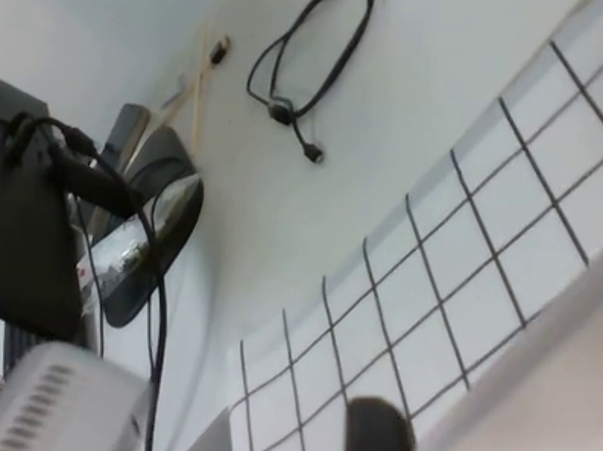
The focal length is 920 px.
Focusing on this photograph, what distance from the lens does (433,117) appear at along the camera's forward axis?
56.7cm

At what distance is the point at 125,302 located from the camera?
87.6 cm

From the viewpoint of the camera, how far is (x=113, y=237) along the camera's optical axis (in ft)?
2.915

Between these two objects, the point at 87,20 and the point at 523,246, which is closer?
the point at 523,246

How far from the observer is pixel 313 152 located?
677mm

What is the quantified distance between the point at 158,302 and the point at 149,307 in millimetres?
10

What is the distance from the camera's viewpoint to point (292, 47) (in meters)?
0.804

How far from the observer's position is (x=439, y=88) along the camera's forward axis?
57.3cm

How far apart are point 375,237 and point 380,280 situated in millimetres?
35

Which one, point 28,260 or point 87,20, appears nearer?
point 28,260

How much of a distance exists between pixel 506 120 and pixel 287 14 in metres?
0.384

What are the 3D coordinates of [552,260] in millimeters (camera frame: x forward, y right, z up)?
(432, 115, -16)

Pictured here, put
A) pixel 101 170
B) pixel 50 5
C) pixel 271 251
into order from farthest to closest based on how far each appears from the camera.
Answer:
pixel 50 5 → pixel 101 170 → pixel 271 251

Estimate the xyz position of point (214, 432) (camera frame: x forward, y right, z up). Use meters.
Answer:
(0.650, -0.061, -0.146)

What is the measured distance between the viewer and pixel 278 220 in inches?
26.99

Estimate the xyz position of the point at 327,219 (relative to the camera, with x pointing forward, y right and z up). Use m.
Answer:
(0.626, 0.018, 0.004)

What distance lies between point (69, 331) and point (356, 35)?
30.8 centimetres

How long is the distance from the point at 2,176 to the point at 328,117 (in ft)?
0.959

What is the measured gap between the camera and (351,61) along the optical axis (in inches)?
27.20

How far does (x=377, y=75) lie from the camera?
2.129 ft

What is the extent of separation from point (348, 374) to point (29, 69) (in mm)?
969

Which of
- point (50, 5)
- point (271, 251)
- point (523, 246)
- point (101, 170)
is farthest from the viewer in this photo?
point (50, 5)

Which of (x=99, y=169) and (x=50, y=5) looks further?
(x=50, y=5)
